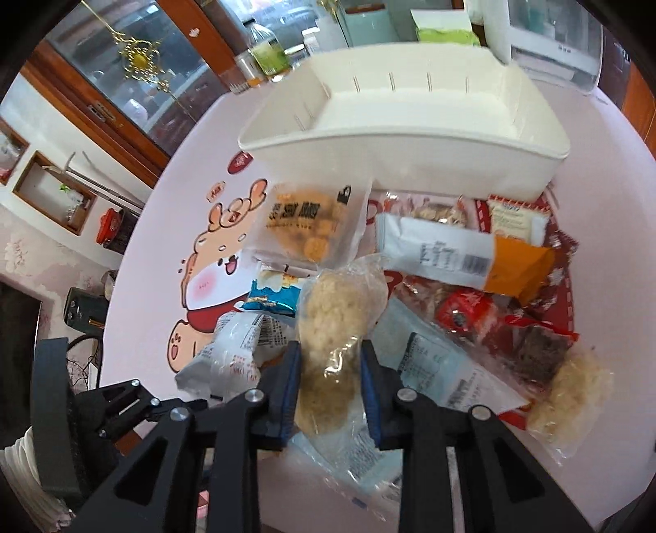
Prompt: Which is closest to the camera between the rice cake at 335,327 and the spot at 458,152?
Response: rice cake at 335,327

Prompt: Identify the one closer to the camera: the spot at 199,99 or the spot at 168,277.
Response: spot at 168,277

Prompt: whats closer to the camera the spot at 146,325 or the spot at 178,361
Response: spot at 178,361

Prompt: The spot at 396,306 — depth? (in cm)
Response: 18.1

